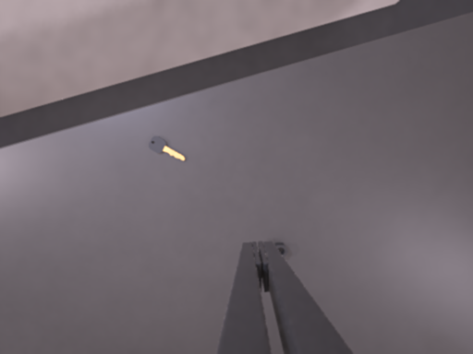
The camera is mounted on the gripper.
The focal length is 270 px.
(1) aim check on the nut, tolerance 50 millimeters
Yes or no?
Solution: No
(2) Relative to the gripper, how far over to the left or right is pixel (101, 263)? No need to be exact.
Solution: 205 millimeters to the left to line up with pixel (101, 263).
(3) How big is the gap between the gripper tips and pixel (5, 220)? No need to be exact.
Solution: Distance is 401 millimeters.
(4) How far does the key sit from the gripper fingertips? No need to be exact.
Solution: I'd put it at 255 millimeters.
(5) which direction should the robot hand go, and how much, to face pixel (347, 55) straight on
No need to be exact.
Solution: 139 millimeters to the right and 175 millimeters up should do it.
